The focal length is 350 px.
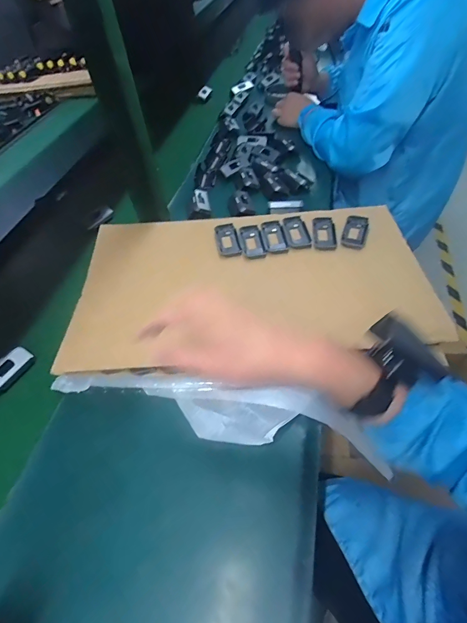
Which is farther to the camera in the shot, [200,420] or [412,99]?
[412,99]

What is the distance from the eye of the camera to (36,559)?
367 mm

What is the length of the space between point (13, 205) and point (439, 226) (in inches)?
65.95

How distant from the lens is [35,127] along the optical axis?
109.1 centimetres

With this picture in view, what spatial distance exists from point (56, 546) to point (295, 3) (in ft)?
3.46

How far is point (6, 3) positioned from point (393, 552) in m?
2.15

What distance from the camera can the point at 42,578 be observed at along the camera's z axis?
35.9cm

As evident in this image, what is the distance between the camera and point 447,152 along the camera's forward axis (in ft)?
2.78

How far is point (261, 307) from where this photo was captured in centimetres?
56.2

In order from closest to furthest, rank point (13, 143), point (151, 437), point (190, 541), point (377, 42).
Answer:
point (190, 541)
point (151, 437)
point (377, 42)
point (13, 143)

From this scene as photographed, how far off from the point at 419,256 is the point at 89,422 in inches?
59.20

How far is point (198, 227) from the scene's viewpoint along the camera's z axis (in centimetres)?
61.0

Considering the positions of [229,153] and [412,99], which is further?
[229,153]

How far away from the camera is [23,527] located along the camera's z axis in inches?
15.03

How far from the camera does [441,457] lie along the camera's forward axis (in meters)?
0.32

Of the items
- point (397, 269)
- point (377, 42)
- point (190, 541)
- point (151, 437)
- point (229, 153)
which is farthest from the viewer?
point (229, 153)

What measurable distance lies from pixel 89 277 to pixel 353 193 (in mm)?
699

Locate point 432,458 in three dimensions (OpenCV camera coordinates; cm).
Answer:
(18.3, 13.5, 32.4)

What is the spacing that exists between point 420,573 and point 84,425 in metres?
0.47

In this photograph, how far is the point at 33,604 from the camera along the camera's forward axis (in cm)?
34.4

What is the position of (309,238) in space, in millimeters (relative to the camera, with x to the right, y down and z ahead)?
(125, -120, 582)

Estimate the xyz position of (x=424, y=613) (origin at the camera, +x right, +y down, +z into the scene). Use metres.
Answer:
(0.220, 0.347, 0.406)

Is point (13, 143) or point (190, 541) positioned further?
point (13, 143)
